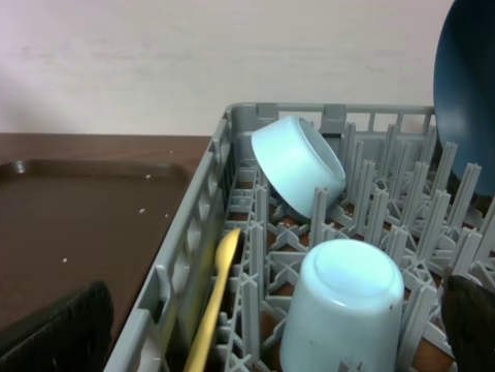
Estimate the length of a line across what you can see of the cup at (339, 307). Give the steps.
Real size: about 6.0 cm
Edges: (291, 302), (401, 314)
Apparent size = sqrt((401 - 291)^2 + (314 - 302)^2) = 111 px
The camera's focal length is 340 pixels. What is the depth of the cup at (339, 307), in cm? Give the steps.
Distance from the camera = focal length * real size / apparent size = 340 * 6.0 / 111 = 18.4 cm
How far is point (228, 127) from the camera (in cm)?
43.7
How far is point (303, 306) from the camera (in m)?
0.185
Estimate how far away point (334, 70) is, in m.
0.558
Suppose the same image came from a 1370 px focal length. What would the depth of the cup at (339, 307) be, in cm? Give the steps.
Distance from the camera = focal length * real size / apparent size = 1370 * 6.0 / 111 = 74.1 cm
